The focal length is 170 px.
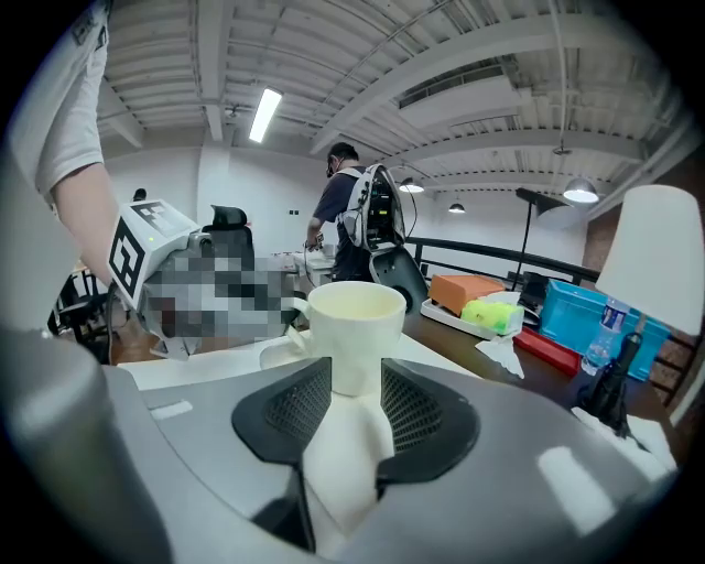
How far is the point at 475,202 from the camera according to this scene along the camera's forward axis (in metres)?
4.18

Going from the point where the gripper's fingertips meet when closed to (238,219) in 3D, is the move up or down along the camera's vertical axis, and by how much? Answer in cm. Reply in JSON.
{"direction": "up", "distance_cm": 51.8}

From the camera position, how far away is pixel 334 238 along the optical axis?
12.195 feet

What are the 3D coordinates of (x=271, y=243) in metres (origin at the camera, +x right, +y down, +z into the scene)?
(-1.731, -0.730, 3.237)

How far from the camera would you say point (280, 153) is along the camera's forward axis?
287.5cm

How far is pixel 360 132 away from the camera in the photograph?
8.771 ft

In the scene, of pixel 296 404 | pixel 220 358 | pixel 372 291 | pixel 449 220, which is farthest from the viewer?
pixel 449 220

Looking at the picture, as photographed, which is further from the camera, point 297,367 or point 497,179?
point 497,179

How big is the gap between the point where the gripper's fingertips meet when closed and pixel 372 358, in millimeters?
32

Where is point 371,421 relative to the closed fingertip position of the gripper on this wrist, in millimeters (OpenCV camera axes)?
(21, 64, 5)

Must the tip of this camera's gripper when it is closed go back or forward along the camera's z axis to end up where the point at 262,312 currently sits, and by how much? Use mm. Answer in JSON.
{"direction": "forward", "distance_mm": 25}

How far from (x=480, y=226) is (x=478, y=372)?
5.58 m

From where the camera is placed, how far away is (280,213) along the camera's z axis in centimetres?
320.6

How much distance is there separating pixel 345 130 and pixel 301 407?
153.28 inches

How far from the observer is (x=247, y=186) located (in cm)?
270.3

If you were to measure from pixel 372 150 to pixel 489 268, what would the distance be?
4233 mm

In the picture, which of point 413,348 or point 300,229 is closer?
point 413,348

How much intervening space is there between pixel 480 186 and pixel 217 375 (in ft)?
19.97

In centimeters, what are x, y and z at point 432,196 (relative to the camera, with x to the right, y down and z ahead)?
(272.2, -287.5, 516.6)

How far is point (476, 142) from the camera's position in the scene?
6.874 feet

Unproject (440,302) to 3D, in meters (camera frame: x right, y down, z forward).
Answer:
(0.269, 0.074, 0.487)

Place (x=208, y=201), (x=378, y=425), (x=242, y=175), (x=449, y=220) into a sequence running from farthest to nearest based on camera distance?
1. (x=449, y=220)
2. (x=242, y=175)
3. (x=208, y=201)
4. (x=378, y=425)

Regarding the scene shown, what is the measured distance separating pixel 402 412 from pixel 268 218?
12.290 feet

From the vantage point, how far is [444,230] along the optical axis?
503.4 cm

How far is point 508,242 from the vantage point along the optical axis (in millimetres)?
3633

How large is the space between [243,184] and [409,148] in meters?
3.59

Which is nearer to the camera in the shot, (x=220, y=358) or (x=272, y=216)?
(x=220, y=358)
